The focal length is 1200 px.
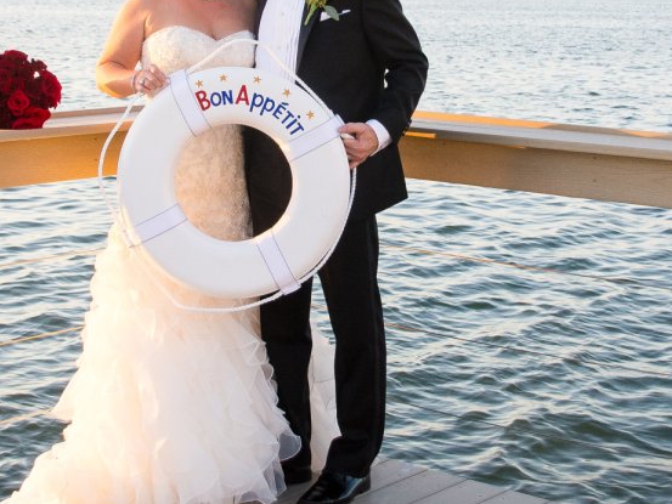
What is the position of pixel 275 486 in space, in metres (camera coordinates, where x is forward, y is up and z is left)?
(2.22, -0.43, 0.11)

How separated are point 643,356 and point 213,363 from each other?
3241 millimetres

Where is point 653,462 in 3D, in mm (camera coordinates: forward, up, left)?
(3766, -653, -987)

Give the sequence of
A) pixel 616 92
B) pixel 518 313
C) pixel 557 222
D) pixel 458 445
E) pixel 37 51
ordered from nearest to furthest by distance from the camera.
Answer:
pixel 458 445, pixel 518 313, pixel 557 222, pixel 616 92, pixel 37 51

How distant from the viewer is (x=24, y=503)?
2.08 meters

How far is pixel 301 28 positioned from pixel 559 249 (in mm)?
5125

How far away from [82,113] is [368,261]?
0.77 m

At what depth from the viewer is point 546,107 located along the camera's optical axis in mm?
15236

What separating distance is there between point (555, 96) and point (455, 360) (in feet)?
41.2

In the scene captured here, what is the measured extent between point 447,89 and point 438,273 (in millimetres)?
11168

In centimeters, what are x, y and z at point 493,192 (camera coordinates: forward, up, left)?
(877, 44, -116)

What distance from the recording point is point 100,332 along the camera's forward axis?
81.6 inches

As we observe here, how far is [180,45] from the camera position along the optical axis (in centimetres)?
209

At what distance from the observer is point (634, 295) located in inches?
235

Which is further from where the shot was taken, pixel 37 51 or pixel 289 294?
pixel 37 51

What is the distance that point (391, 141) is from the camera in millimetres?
2087

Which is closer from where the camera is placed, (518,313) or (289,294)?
(289,294)

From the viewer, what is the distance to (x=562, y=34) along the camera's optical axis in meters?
34.8

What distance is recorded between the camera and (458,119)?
7.94 feet

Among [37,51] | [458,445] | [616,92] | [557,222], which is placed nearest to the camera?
[458,445]

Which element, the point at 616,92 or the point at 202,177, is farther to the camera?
the point at 616,92

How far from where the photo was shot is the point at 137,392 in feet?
6.72

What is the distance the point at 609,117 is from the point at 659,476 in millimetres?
11028
